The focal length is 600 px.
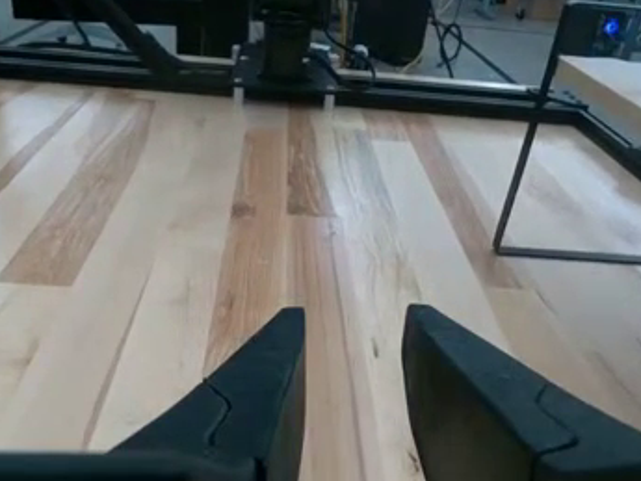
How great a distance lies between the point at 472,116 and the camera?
693 mm

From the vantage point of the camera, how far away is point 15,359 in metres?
0.286

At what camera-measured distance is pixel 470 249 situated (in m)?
0.429

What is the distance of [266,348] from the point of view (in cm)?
8.7

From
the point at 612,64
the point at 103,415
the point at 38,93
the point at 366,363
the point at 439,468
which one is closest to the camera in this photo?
the point at 439,468

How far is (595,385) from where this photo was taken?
323mm

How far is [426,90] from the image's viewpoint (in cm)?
70.6

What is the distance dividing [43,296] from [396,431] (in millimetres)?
204

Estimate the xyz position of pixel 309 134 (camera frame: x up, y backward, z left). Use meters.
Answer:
(0.103, -0.584, 0.011)

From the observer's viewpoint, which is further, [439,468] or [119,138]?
[119,138]

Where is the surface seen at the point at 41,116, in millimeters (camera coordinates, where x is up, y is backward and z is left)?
(116, -547, 260)

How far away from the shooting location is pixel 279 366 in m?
0.079

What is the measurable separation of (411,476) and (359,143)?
374 millimetres

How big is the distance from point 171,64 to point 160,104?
0.098m

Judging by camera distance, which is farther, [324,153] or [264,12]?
[264,12]

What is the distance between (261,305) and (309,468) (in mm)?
111

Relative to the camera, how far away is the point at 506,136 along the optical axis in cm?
64.3

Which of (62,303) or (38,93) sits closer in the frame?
(62,303)

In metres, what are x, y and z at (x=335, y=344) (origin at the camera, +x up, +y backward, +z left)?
(-0.056, -0.325, -0.008)

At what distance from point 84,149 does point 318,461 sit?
351 mm

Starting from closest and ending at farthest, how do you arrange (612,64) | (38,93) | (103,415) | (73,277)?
1. (103,415)
2. (73,277)
3. (612,64)
4. (38,93)

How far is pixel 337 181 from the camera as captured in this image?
49.9 centimetres

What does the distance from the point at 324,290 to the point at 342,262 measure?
0.035 metres
